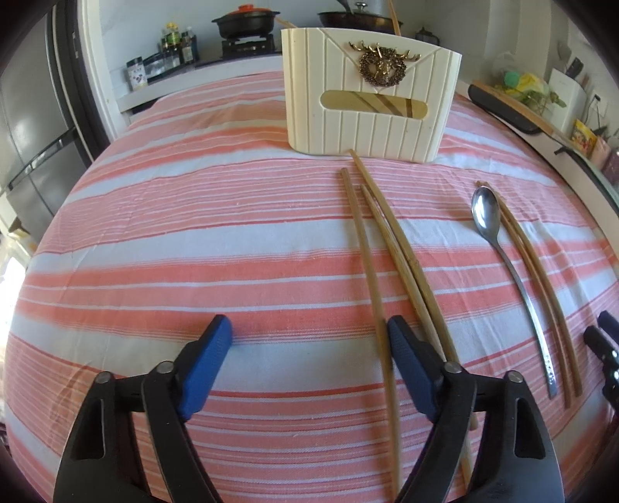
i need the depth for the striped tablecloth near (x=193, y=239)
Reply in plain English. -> Roughly 6.0 inches.
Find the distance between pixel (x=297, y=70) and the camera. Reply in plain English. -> Pixel (x=297, y=70) sits about 6.0 inches away.
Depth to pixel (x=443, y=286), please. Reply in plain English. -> 5.1 inches, roughly.
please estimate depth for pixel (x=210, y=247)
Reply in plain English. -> Maybe 5.9 inches.
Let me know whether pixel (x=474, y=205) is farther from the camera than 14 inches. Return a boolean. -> false
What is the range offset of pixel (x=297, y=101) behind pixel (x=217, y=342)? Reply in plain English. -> 3.3 inches.
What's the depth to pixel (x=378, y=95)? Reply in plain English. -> Looks like 6.5 inches.
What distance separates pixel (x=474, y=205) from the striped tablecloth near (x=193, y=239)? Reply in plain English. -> Best guess: 8.5 inches.
